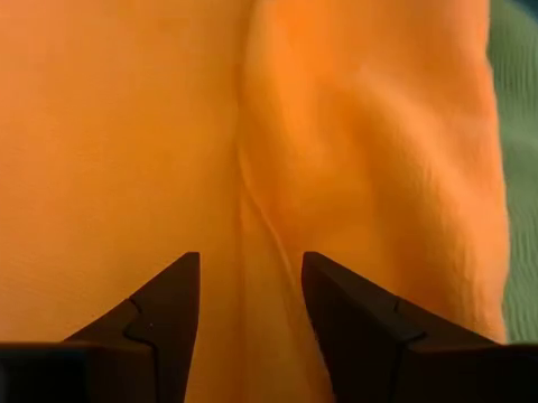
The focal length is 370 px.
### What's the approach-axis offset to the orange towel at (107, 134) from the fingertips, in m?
Roughly 0.038 m ahead of the tips.

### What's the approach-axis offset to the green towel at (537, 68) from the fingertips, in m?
Roughly 0.073 m ahead of the tips.

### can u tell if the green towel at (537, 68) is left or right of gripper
Looks like right.

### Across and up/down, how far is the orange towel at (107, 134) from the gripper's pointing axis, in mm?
Go 53 mm to the left and 32 mm up.

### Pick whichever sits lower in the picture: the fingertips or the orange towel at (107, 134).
In the picture, the fingertips appear lower than the orange towel at (107, 134).

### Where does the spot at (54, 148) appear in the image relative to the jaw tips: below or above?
In the image, the spot at (54, 148) is above the jaw tips.

